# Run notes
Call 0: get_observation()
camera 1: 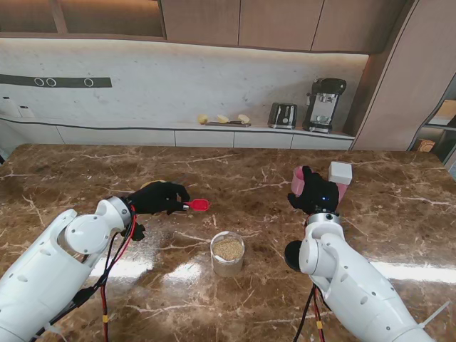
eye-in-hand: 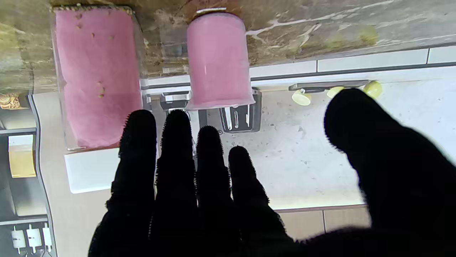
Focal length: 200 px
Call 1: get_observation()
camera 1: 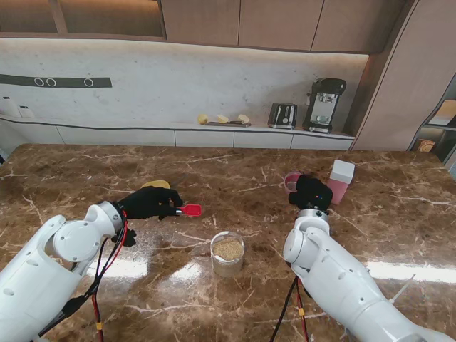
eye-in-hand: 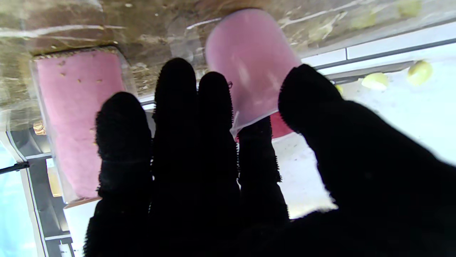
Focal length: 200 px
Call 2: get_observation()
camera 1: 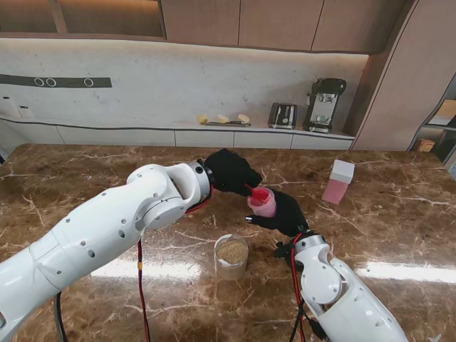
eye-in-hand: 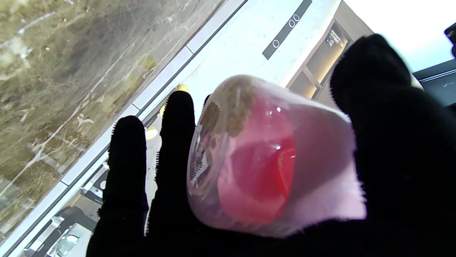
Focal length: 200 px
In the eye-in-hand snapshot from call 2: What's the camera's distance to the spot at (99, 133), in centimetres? 41.0
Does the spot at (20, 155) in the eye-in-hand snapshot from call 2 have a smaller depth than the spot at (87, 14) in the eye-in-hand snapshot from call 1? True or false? false
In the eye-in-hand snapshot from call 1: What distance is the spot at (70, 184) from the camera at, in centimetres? 13.3
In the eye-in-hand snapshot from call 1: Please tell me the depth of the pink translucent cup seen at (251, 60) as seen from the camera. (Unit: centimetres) 12.7
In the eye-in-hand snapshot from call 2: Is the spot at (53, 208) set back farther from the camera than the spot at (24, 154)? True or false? true
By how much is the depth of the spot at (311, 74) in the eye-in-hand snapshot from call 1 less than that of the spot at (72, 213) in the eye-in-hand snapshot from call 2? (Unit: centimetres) 39.7
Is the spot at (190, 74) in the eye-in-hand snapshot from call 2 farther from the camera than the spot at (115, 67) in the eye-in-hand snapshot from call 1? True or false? true
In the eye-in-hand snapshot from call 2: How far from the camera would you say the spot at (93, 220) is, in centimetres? 48.8
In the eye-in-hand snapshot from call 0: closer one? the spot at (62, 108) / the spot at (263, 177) spot at (62, 108)
